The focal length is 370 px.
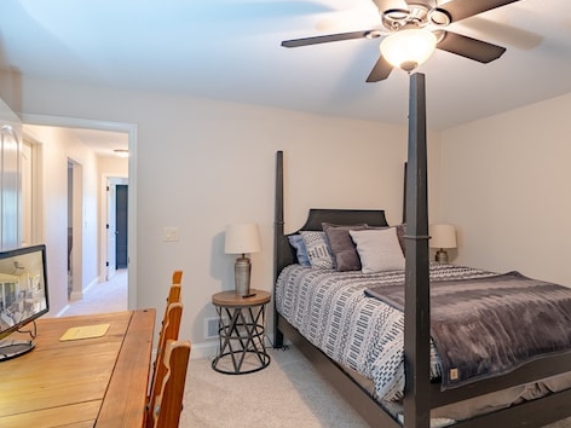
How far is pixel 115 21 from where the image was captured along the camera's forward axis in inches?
79.5

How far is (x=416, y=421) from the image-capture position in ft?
4.98

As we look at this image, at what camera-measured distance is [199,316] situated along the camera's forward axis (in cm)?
340

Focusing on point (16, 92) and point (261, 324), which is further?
point (261, 324)

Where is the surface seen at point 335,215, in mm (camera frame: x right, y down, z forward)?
(522, 15, 3718)

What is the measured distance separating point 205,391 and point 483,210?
9.95ft

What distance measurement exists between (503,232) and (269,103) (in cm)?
256

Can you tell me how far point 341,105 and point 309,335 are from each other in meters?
2.02

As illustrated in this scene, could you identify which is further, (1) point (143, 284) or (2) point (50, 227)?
(2) point (50, 227)

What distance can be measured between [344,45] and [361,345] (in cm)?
169

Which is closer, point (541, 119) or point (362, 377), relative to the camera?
point (362, 377)

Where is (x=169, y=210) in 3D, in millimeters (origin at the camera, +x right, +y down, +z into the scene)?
(-981, -32, 3311)

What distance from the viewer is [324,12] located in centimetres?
180

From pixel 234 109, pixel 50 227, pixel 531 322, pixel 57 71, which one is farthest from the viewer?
pixel 50 227

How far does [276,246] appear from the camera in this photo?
11.5ft

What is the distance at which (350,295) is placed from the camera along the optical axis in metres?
2.23

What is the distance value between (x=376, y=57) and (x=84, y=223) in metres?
5.06

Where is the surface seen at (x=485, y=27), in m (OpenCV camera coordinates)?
(1.08, -1.01, 1.86)

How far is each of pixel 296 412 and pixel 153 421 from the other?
4.64 ft

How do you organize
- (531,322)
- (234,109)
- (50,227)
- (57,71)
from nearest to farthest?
(531,322) < (57,71) < (234,109) < (50,227)

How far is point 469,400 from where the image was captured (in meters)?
1.64

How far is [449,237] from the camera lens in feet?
12.3

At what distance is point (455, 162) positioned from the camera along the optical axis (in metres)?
4.01
